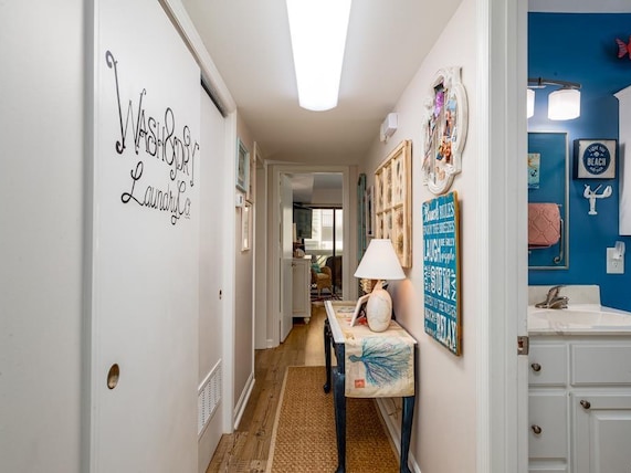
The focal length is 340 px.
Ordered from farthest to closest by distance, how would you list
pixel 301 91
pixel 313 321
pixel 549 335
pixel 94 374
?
1. pixel 313 321
2. pixel 301 91
3. pixel 549 335
4. pixel 94 374

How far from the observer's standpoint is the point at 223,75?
199 cm

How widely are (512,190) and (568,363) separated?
2.67ft

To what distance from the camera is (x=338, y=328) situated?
2.09 metres

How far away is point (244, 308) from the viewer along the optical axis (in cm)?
285

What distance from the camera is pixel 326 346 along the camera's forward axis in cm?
296

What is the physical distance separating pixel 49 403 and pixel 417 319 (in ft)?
5.41

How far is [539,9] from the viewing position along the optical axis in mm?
1878

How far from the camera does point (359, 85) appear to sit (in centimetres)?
210

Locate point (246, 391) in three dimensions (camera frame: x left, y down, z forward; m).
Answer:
(0.57, 1.30, 2.88)

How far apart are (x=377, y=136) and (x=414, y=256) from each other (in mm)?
1543

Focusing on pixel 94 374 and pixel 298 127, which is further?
pixel 298 127

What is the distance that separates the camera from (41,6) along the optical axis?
2.27 ft

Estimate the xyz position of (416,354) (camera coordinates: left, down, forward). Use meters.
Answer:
(-0.55, 0.64, 1.86)

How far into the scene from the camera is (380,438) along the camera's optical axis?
2.26m

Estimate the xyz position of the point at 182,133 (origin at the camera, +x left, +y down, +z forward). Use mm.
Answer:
(542, -424, 1418)

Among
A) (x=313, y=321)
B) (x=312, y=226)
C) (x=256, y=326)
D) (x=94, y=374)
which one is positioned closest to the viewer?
(x=94, y=374)

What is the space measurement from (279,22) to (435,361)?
168 cm

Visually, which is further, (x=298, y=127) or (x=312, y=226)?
(x=312, y=226)

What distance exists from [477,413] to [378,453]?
1.19m

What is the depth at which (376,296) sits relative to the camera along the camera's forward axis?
6.76 ft

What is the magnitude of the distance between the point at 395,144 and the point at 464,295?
4.70 feet
